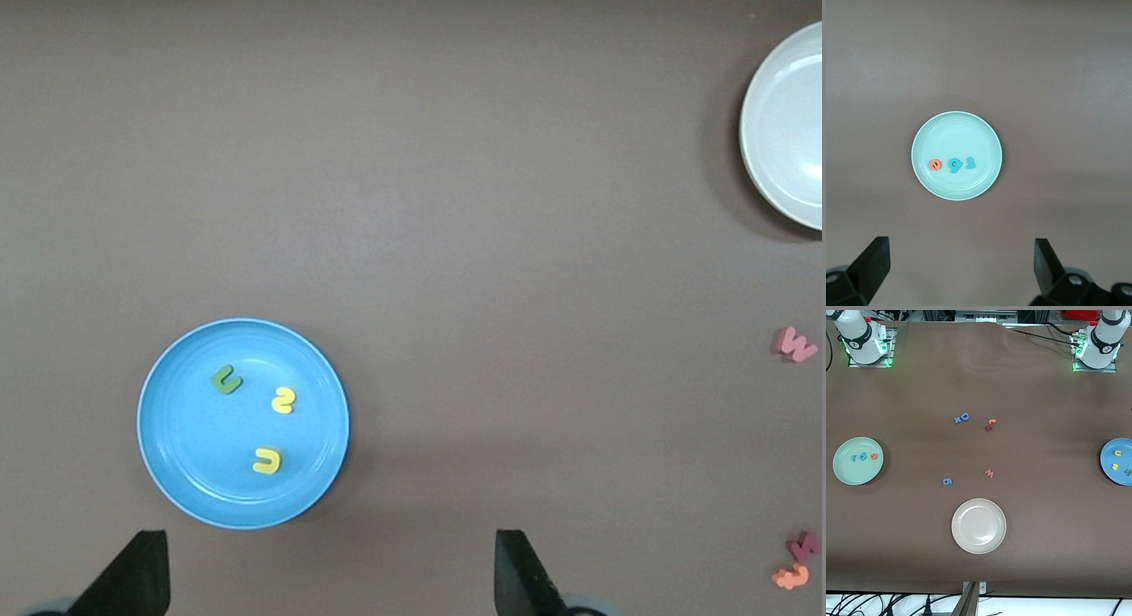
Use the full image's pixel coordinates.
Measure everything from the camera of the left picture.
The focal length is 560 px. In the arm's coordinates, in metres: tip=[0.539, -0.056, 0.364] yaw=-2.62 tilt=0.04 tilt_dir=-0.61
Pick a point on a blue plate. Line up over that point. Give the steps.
Blue plate: pixel (177, 469)
Going straight down, the gripper lands at: (366, 377)
Error right in the image ≈ -0.182 m
Error up in the image ≈ -0.084 m
Image right, in the arm's axes = (cos(yaw), sin(yaw)) = (cos(-2.62), sin(-2.62)) = (-0.867, -0.498)
Image up, in the arm's axes = (-sin(yaw), cos(yaw)) = (0.498, -0.867)
Move = error right · image right + error up · image up = -0.182 · (-0.867, -0.498) + (-0.084) · (0.498, -0.867) = (0.116, 0.163) m
New position = tip + move = (0.539, -0.056) + (0.116, 0.163) = (0.655, 0.107) m
Length of the move = √(0.116² + 0.163²) = 0.200 m
Already lined up (within 0.02 m)? 0.200 ≥ 0.02, so no
